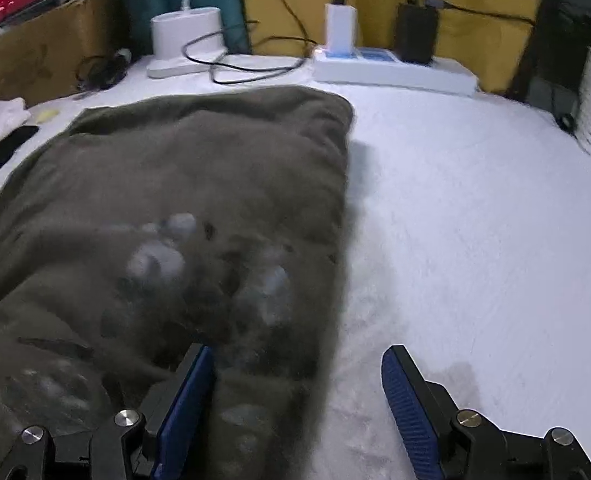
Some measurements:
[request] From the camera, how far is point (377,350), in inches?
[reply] I'd estimate 4.9in.
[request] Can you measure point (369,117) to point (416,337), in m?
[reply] I get 0.199m.
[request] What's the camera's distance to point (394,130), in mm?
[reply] I'd estimate 251mm.
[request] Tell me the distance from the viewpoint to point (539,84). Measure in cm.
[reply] Roughly 30.4cm from the viewpoint.
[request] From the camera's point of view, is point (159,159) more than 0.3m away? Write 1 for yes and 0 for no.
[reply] 0
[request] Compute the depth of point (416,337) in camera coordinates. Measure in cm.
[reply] 12.9cm or so.
